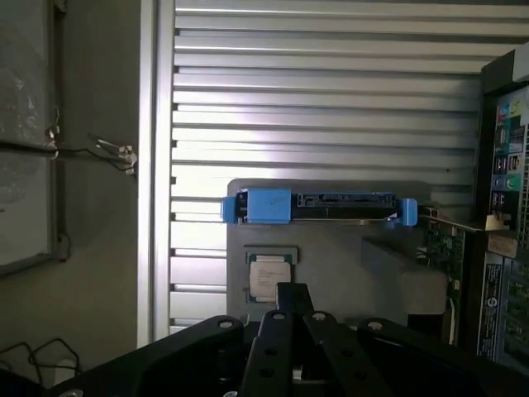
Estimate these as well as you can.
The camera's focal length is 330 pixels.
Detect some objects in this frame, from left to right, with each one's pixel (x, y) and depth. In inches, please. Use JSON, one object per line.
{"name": "black cable", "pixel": [16, 147], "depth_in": 17.6}
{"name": "blue hard drive caddy", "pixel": [250, 205], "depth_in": 7.7}
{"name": "gray plastic tray", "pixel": [331, 263], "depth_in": 13.7}
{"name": "green circuit board", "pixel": [444, 244], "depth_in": 11.4}
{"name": "green circuit board", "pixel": [517, 303], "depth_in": 12.2}

